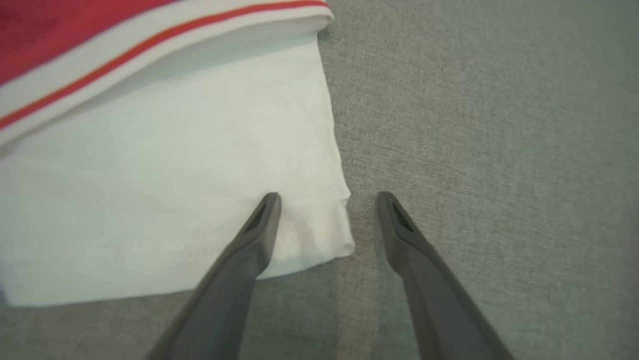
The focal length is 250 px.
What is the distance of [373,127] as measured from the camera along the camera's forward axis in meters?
0.111

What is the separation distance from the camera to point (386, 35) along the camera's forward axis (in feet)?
0.425

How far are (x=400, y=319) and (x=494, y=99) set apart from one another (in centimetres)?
12.3

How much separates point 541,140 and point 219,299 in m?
0.169

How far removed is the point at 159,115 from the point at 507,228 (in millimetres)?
157

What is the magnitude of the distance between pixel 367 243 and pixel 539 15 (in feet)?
0.742

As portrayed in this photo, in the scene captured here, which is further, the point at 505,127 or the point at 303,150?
the point at 505,127

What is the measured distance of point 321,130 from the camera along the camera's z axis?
0.344 feet

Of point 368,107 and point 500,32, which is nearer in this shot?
point 368,107

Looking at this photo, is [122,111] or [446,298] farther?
[122,111]

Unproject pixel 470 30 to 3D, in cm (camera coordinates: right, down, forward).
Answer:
(9.5, -9.2, 14.7)

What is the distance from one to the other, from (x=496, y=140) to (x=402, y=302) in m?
0.093

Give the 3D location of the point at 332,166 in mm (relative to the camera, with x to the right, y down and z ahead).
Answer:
(7, -5, 102)

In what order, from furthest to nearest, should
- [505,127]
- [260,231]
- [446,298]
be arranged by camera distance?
1. [505,127]
2. [260,231]
3. [446,298]

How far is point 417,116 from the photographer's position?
0.117 m

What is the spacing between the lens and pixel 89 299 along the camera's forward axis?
77mm

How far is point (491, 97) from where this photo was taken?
130mm

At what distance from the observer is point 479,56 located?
139mm

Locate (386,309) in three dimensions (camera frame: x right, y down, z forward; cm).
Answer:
(2.6, 4.9, 9.1)

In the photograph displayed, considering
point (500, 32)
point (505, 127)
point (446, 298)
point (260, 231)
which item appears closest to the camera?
point (446, 298)

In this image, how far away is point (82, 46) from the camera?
0.082 m

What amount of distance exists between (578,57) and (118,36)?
0.277m

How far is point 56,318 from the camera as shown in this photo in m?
0.074
